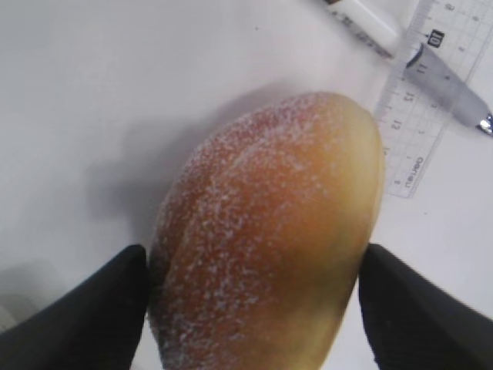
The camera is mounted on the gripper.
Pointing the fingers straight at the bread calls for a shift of 0.1 in to the right and 1.2 in up.
